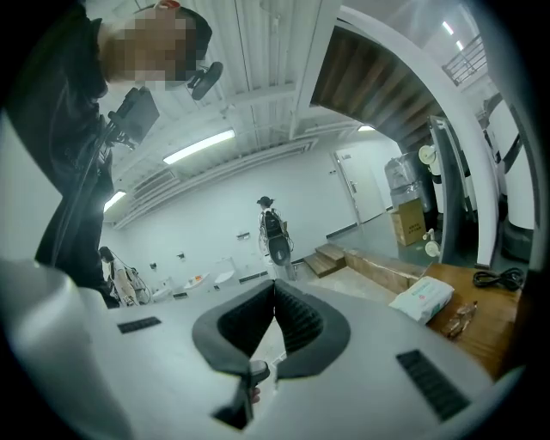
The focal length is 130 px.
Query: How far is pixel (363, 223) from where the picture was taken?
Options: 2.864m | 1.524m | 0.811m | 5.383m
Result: 2.864m
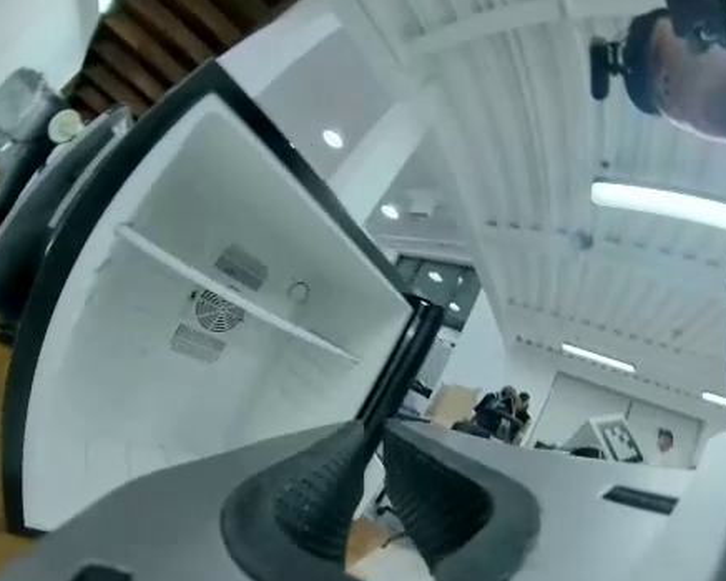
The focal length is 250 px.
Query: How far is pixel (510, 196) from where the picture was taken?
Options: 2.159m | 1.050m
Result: 2.159m
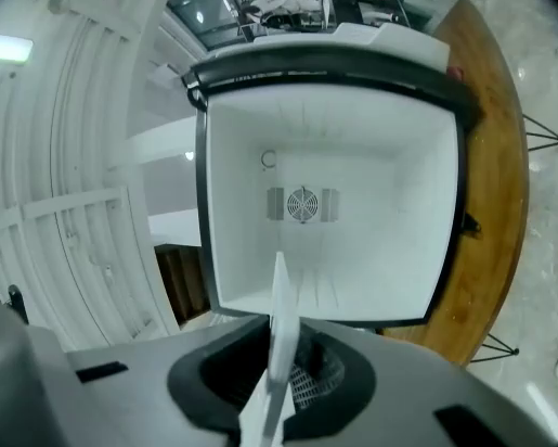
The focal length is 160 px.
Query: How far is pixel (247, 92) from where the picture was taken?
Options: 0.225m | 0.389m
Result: 0.225m
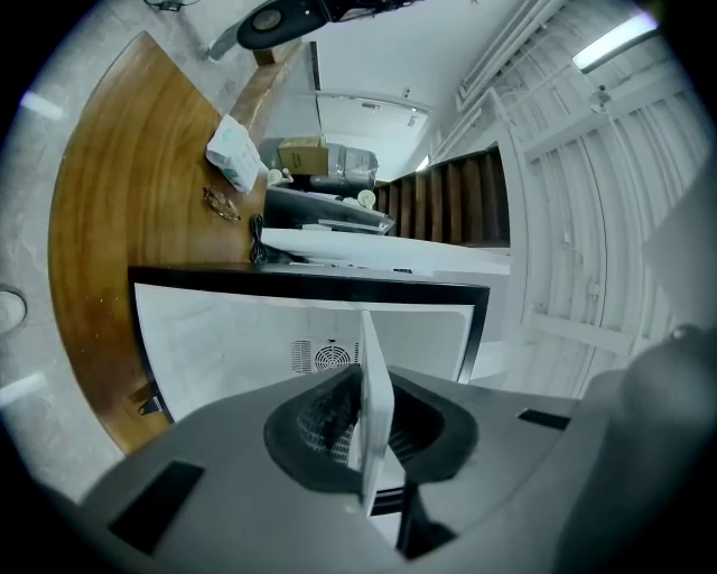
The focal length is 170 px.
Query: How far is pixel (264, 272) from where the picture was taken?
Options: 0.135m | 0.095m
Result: 0.135m
